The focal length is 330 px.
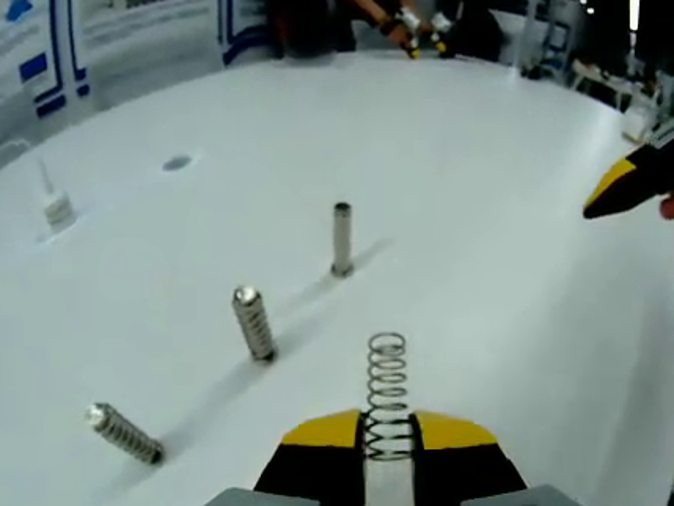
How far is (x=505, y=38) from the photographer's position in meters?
1.677

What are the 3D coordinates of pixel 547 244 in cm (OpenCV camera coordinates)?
(20.3, -0.9, 27.7)

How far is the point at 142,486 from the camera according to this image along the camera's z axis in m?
0.127

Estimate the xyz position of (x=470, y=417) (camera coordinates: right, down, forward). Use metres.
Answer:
(0.074, 0.094, 0.163)

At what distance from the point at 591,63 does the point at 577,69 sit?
56.7 cm

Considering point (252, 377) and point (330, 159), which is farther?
point (330, 159)

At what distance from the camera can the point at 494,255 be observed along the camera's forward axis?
26.5cm

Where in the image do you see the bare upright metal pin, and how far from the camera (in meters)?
[340,241], 0.227 meters

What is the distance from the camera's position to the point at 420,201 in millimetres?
324

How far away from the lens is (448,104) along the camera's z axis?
1.993 feet

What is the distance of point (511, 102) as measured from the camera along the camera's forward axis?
2.264 feet

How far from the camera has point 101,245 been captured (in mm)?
275

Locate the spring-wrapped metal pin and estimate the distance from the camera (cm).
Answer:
(252, 321), 16.7 cm

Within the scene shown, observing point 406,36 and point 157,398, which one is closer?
point 157,398

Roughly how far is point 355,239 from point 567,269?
0.196 m

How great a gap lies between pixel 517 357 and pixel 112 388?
270 millimetres

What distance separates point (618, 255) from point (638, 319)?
94 millimetres

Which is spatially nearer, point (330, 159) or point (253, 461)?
point (253, 461)

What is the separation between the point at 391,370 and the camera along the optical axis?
0.619 ft
